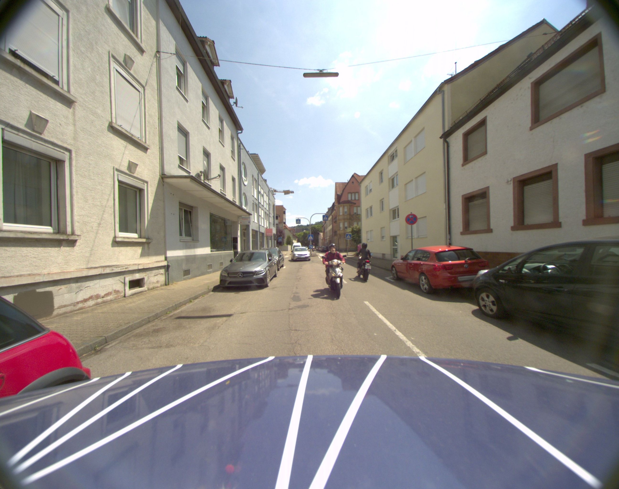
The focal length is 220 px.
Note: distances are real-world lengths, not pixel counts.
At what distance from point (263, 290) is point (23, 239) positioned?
5.88 meters

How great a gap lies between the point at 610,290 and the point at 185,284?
1143cm

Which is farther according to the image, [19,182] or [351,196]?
[351,196]

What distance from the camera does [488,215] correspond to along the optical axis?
8.58 meters

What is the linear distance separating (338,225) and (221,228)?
36.5m

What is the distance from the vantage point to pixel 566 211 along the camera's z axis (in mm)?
5983

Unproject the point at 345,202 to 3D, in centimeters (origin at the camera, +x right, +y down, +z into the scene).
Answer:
(786, -1004, 4872)

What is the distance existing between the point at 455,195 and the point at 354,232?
21.3 m

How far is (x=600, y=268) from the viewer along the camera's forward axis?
301cm

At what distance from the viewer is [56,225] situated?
4.83m

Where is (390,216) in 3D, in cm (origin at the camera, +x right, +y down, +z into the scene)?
(704, -267, 1926)

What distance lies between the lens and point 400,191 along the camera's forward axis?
16.8 metres

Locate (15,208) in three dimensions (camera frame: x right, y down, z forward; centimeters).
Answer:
(-618, -80, 454)

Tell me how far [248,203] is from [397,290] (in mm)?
17106

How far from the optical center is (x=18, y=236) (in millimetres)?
4230

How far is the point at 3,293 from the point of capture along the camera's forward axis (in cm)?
380

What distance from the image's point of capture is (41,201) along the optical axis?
16.1 ft

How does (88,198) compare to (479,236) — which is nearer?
(88,198)

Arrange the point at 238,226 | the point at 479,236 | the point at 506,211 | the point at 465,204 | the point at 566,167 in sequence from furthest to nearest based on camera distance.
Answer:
1. the point at 238,226
2. the point at 465,204
3. the point at 479,236
4. the point at 506,211
5. the point at 566,167

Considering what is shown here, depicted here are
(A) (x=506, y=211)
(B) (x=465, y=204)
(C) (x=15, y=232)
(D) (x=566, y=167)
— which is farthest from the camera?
(B) (x=465, y=204)

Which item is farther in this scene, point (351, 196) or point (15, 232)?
point (351, 196)

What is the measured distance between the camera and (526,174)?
277 inches

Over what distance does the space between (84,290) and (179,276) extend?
3893 mm
